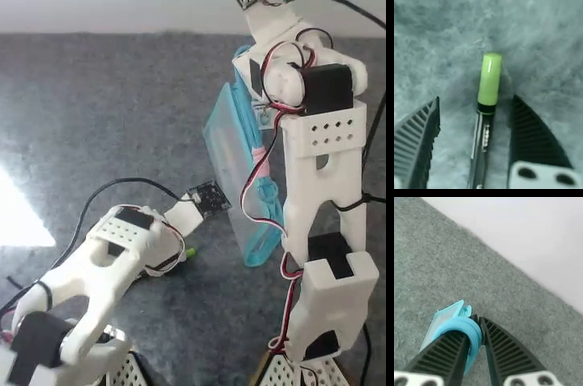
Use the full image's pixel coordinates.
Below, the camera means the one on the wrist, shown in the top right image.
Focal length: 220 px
(1) How wide do my fingers need to spread to hold the green cap at x=490, y=80? Round it.
Solution: About 1 centimetre across.
(2) How much does the green cap at x=490, y=80 measure along its longest side? Round it.
Solution: Looks like 3 centimetres.
(3) Estimate the distance between the camera and the green cap at x=490, y=80. Round it.
Solution: Close to 12 centimetres.
